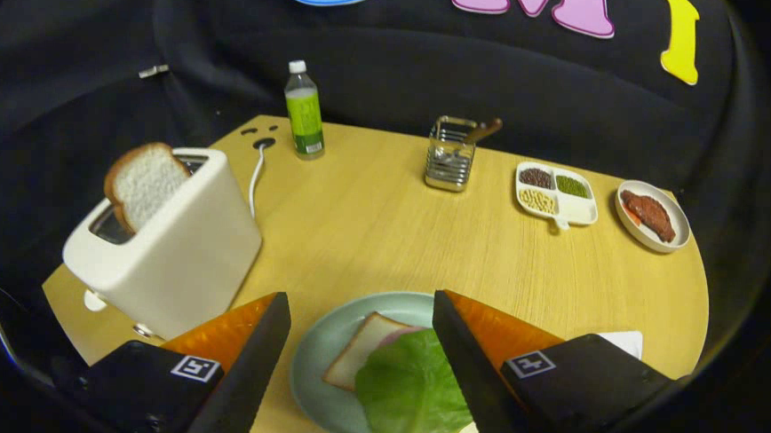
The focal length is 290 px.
Is the width of the metal rack above 20 cm?
Options: Yes | No
=> No
Which one's nearer, the wooden table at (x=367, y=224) or the white toaster?
Options: the white toaster | the wooden table
=> the white toaster
The pale green plate or the green bottle: which one is nearer the camera?
Options: the green bottle | the pale green plate
=> the pale green plate
Estimate depth: the metal rack.
Options: 94 cm | 46 cm
=> 46 cm
